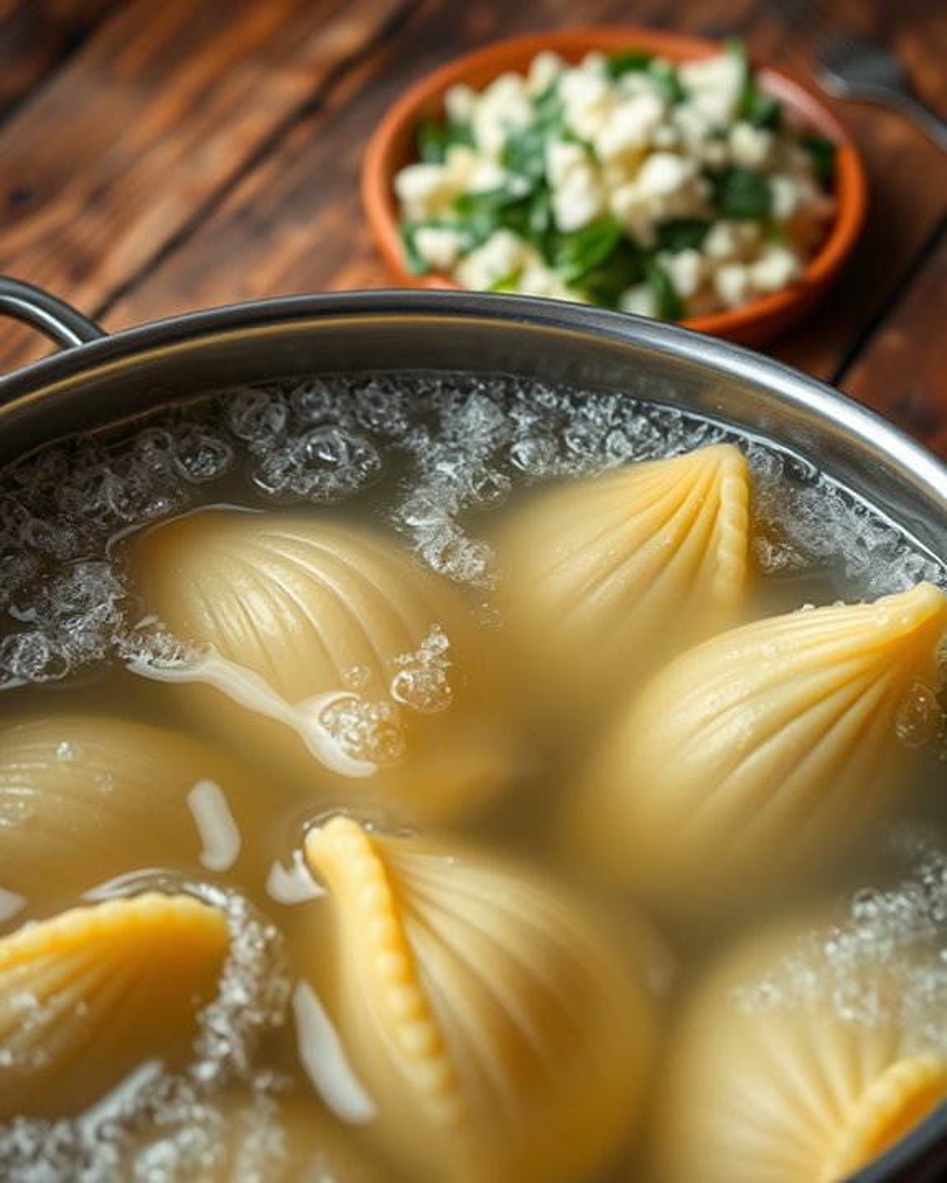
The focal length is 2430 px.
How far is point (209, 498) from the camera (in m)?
0.51
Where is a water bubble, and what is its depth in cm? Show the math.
Location: (320, 467)
Edge pixels: (252, 478), (381, 457)
Size in the image = √((381 − 252)² + (478 − 457)²) = 131 px
True size ≈ 2.8 cm
Depth = focal length × true size / size in the image = 2430 × 2.8 / 131 = 51.9 cm
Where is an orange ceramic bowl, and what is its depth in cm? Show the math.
Location: (610, 42)
Edge pixels: (387, 116), (862, 219)
Size in the image = √((862 − 387)² + (219 − 116)²) = 486 px
True size ≈ 13.9 cm
Depth = focal length × true size / size in the image = 2430 × 13.9 / 486 = 69.5 cm
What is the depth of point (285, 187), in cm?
70.2
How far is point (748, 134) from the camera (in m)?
0.68
